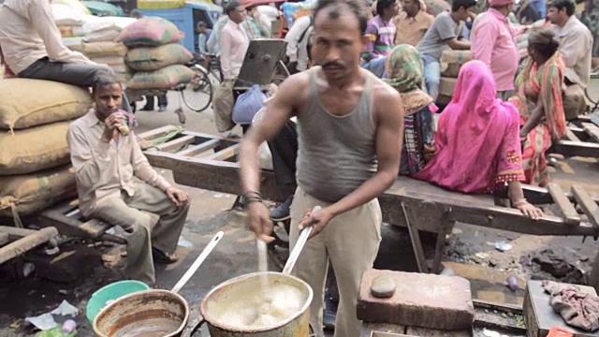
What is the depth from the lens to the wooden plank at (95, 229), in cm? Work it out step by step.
Opposite edges: (88, 237), (107, 223)
Physical size parallel to the image plane ≈ 16.7 cm
Size in the image = √((107 - 88)² + (237 - 223)²) = 24 px
Focal length ≈ 490 px
Distance = focal length · physical size / size in the image = 490 · 16.7 / 24 = 341.0 cm
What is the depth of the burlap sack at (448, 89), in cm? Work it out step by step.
Opposite edges: (449, 77), (444, 104)
Physical size parallel to the image plane ≈ 36.0 cm
Size in the image = √((449 - 444)² + (104 - 77)²) = 27 px
Distance = focal length · physical size / size in the image = 490 · 36.0 / 27 = 653.3 cm
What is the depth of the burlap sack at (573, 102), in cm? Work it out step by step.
Opposite edges: (574, 84), (574, 118)
Physical size parallel to the image plane ≈ 37.0 cm
Size in the image = 118 - 84 = 34 px
Distance = focal length · physical size / size in the image = 490 · 37.0 / 34 = 533.2 cm
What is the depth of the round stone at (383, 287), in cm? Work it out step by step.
Opposite edges: (370, 287), (395, 287)
Physical size parallel to the image plane ≈ 9.5 cm
Size in the image = 395 - 370 = 25 px
Distance = focal length · physical size / size in the image = 490 · 9.5 / 25 = 186.2 cm
